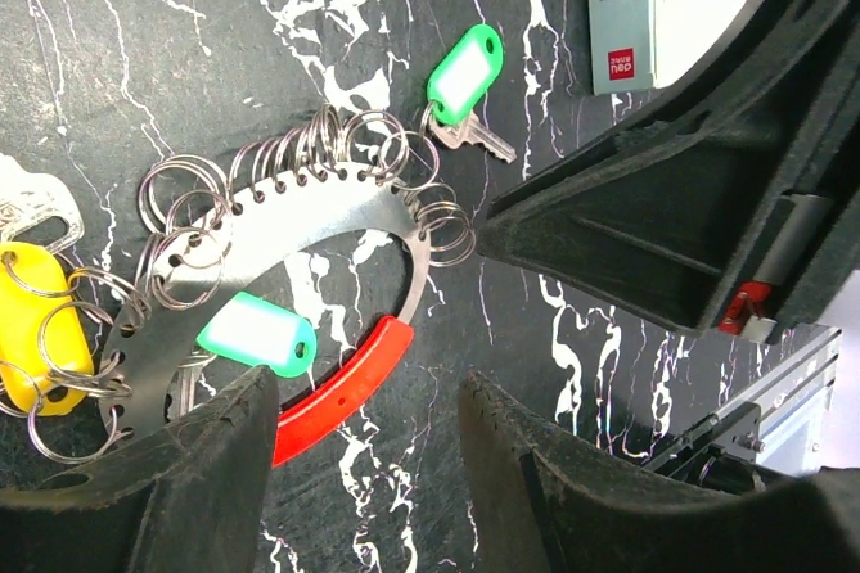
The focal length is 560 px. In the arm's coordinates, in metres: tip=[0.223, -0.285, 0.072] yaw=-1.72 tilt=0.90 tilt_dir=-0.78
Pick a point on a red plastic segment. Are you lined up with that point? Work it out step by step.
Red plastic segment: pixel (322, 411)
Spot straight below the gripper: (277, 343)
Offset right in the image ≈ 0.016 m
Offset up in the image ≈ -0.029 m
Image right, in the arm's axes = (cos(yaw), sin(yaw)) = (cos(-1.72), sin(-1.72)) = (-0.149, -0.989)
Image up, in the arm's axes = (-sin(yaw), cos(yaw)) = (0.989, -0.149)
Move = offset right · image right + offset up · image up = 0.016 · (-0.149, -0.989) + (-0.029) · (0.989, -0.149) = (-0.031, -0.012) m
Goal = tip + move = (0.223, -0.285) + (-0.031, -0.012) = (0.192, -0.297) m
Distance to move = √((-0.031)² + (-0.012)²) = 0.033 m
Lined up (within 0.02 m)? 0.033 ≥ 0.02, so no
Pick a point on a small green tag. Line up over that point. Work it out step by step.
Small green tag: pixel (465, 73)
Spot straight below the gripper: (277, 343)
Offset right in the image ≈ 0.082 m
Offset up in the image ≈ 0.097 m
Image right, in the arm's axes = (cos(yaw), sin(yaw)) = (cos(-1.72), sin(-1.72)) = (-0.149, -0.989)
Image up, in the arm's axes = (-sin(yaw), cos(yaw)) = (0.989, -0.149)
Move = offset right · image right + offset up · image up = 0.082 · (-0.149, -0.989) + 0.097 · (0.989, -0.149) = (0.084, -0.096) m
Goal = tip + move = (0.223, -0.285) + (0.084, -0.096) = (0.307, -0.381) m
Distance to move = √(0.084² + (-0.096)²) = 0.128 m
Lined up to begin with (within 0.02 m)? 0.128 ≥ 0.02, so no
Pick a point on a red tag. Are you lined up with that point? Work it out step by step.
Red tag: pixel (621, 58)
Spot straight below the gripper: (277, 343)
Offset right in the image ≈ 0.170 m
Offset up in the image ≈ 0.114 m
Image right, in the arm's axes = (cos(yaw), sin(yaw)) = (cos(-1.72), sin(-1.72)) = (-0.149, -0.989)
Image up, in the arm's axes = (-sin(yaw), cos(yaw)) = (0.989, -0.149)
Move = offset right · image right + offset up · image up = 0.170 · (-0.149, -0.989) + 0.114 · (0.989, -0.149) = (0.087, -0.185) m
Goal = tip + move = (0.223, -0.285) + (0.087, -0.185) = (0.310, -0.470) m
Distance to move = √(0.087² + (-0.185)²) = 0.204 m
Lined up (within 0.02 m)? 0.204 ≥ 0.02, so no
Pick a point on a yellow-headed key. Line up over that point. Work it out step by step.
Yellow-headed key: pixel (10, 311)
Spot straight below the gripper: (277, 343)
Offset right in the image ≈ -0.076 m
Offset up in the image ≈ 0.020 m
Image right, in the arm's axes = (cos(yaw), sin(yaw)) = (cos(-1.72), sin(-1.72)) = (-0.149, -0.989)
Image up, in the arm's axes = (-sin(yaw), cos(yaw)) = (0.989, -0.149)
Move = offset right · image right + offset up · image up = -0.076 · (-0.149, -0.989) + 0.020 · (0.989, -0.149) = (0.031, 0.072) m
Goal = tip + move = (0.223, -0.285) + (0.031, 0.072) = (0.254, -0.213) m
Distance to move = √(0.031² + 0.072²) = 0.078 m
Lined up to begin with (within 0.02 m)? 0.078 ≥ 0.02, so no
